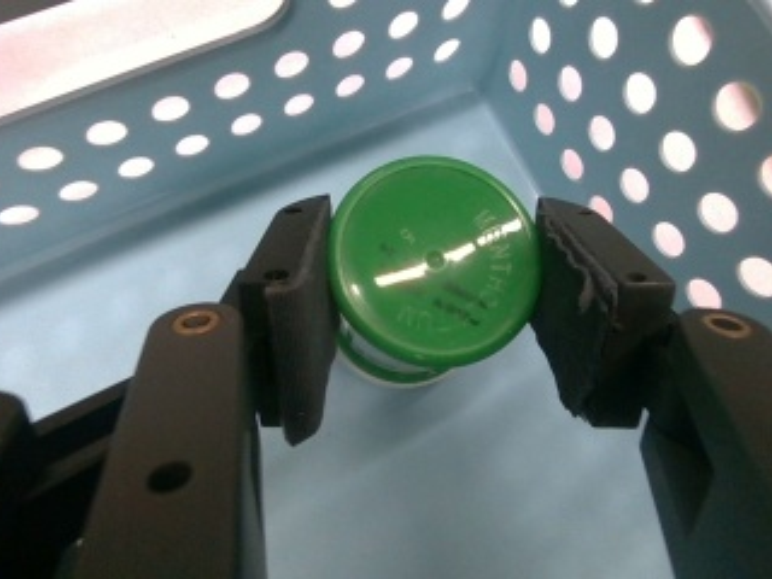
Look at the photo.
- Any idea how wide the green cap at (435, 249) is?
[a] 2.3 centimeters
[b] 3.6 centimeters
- b
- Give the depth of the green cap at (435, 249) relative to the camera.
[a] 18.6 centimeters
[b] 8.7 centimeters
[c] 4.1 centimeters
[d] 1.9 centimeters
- b
